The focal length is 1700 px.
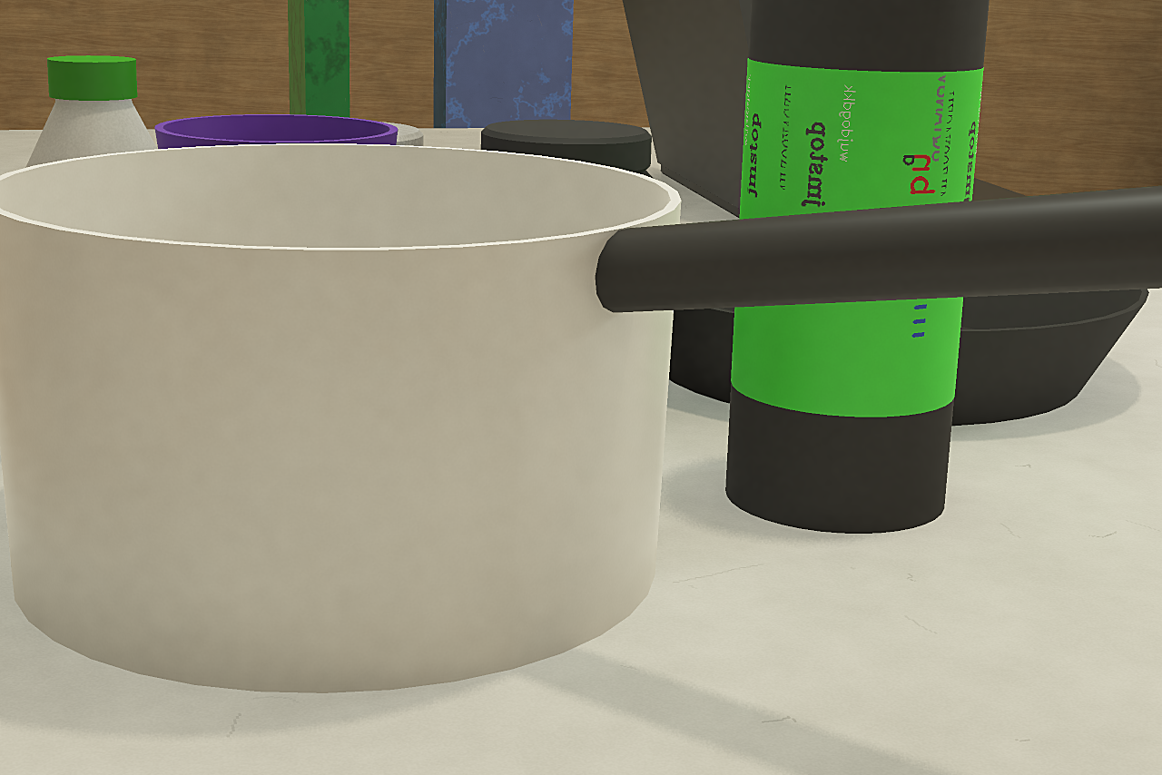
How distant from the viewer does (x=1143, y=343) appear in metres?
0.836

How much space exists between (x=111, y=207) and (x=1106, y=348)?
1.328 feet

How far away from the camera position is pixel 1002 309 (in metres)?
0.831

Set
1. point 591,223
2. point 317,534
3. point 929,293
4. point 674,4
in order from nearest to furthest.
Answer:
1. point 929,293
2. point 317,534
3. point 591,223
4. point 674,4

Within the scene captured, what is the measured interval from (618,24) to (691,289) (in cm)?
325.5

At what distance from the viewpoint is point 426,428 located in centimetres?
41.8

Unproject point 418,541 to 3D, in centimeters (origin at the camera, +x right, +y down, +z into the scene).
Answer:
(-4.1, 3.9, 42.6)

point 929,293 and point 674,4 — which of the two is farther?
point 674,4

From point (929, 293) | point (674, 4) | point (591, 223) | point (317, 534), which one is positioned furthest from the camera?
point (674, 4)

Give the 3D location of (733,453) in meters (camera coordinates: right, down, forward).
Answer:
(0.052, 0.023, 0.581)

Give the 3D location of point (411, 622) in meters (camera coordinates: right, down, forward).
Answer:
(-0.043, 0.060, 0.432)

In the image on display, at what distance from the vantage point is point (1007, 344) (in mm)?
659

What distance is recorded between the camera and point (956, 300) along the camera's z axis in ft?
1.824

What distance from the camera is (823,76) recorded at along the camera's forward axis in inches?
20.62

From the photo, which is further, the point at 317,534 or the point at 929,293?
the point at 317,534

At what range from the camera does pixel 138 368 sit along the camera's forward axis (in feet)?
1.360

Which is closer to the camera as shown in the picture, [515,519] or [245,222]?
[515,519]

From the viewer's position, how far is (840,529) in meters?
0.558

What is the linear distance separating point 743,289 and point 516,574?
96mm

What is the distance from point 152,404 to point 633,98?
3278 mm

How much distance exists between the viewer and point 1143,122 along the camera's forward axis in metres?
3.547

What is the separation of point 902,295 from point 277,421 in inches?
5.99

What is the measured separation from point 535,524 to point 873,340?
153 millimetres
